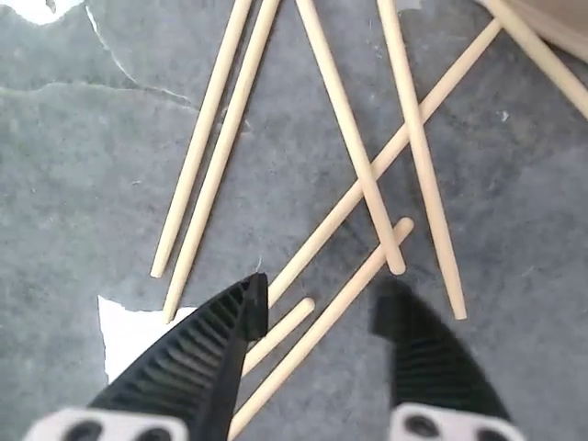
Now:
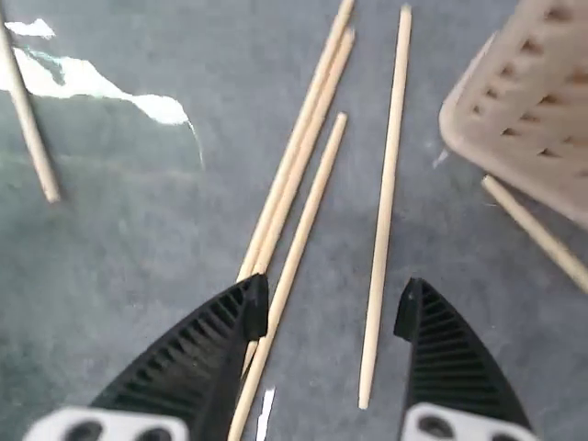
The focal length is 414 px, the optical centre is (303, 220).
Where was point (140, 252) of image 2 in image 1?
[44, 157]
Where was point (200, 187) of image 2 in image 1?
[101, 67]
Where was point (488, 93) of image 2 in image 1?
out of view
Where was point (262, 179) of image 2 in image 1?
[175, 46]
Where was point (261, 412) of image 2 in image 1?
hidden
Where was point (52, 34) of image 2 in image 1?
out of view
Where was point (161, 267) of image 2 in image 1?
[73, 172]
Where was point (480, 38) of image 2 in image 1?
out of view
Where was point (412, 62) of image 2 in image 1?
out of view
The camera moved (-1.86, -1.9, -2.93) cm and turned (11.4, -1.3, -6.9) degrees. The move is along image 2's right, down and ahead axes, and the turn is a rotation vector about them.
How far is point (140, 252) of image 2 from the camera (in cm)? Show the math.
Same point in image 1: (44, 157)
Lens distortion: small
Corrected for the turn = (44, 157) rotated by (-11.4, 1.3, 6.9) degrees = (65, 211)
Disparity in x = 65 - 140 = -75 px
Pixels from centre = 65 - 303 = -238 px
Depth = (focal length * move right - pixels from centre * move ahead) / disparity = (414 * (-1.86) - (-238) * (-2.93)) / (-75) = (-770.04 - 697.34) / (-75) = -1467.38 / (-75) = 19.6 cm
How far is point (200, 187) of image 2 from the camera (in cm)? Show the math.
Same point in image 1: (101, 67)
Lens distortion: small
Corrected for the turn = (101, 67) rotated by (-11.4, 1.3, 6.9) degrees = (137, 136)
Disparity in x = 137 - 200 = -63 px
Pixels from centre = 137 - 303 = -166 px
Depth = (focal length * move right - pixels from centre * move ahead) / disparity = (414 * (-1.86) - (-166) * (-2.93)) / (-63) = (-770.04 - 486.38) / (-63) = -1256.42 / (-63) = 19.9 cm
